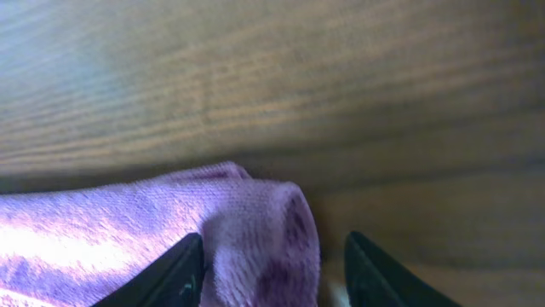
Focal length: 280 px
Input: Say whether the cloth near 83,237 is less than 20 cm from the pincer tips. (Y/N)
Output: Y
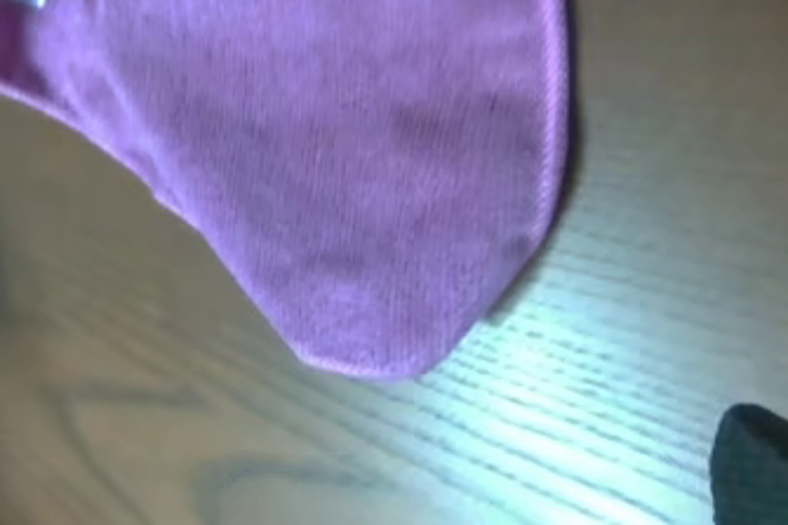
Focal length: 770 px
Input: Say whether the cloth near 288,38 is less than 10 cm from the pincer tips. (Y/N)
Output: N
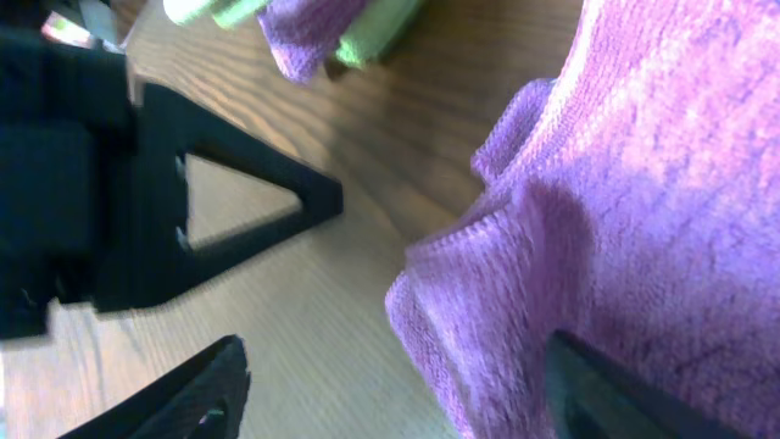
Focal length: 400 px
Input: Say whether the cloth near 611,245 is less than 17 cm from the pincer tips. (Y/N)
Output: Y
